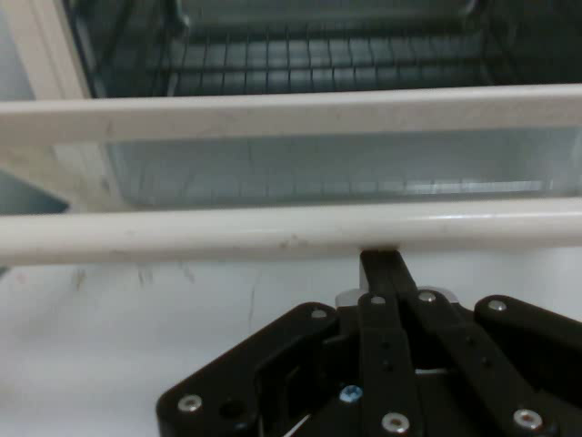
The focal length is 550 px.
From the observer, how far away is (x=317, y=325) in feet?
0.440

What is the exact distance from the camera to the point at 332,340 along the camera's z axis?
13.4cm

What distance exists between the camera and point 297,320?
13.7cm

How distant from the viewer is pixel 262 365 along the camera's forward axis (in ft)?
0.390

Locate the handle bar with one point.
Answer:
(227, 234)
